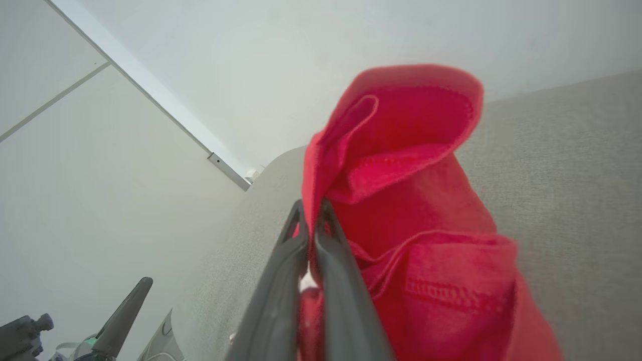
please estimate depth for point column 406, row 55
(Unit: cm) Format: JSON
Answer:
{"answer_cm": 40.8}
